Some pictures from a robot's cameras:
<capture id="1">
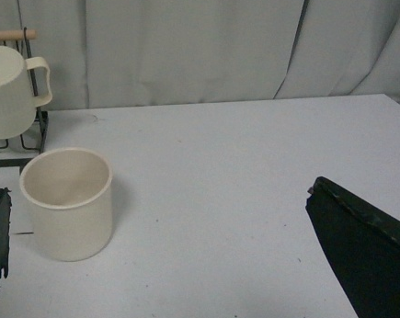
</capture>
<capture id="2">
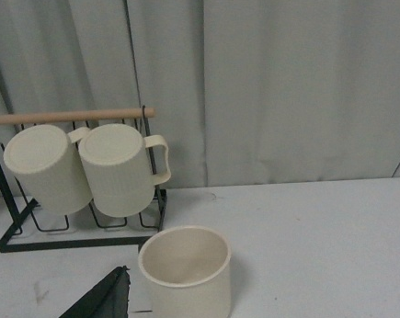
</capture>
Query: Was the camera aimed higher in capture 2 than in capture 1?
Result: yes
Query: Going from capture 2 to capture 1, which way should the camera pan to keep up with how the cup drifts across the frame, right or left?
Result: left
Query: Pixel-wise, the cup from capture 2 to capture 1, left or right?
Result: left
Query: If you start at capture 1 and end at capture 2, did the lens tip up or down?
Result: up
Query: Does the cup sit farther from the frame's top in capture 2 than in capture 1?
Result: yes
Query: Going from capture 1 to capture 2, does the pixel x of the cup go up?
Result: yes
